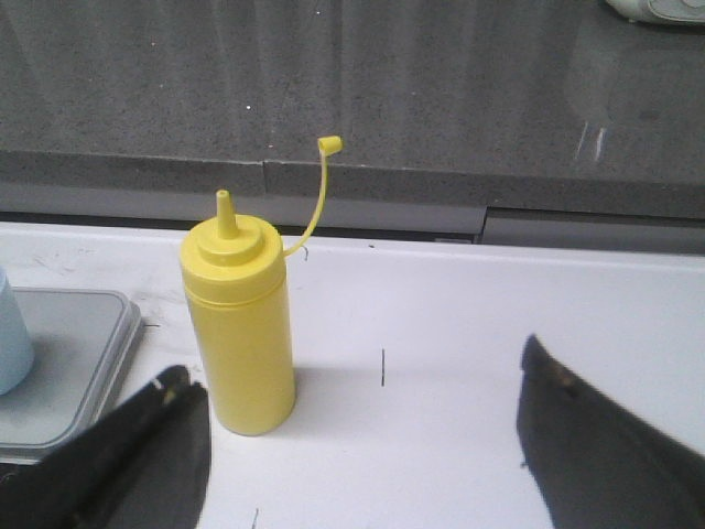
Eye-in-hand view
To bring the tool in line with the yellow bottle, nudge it left.
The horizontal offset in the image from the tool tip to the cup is 9.1 inches left.
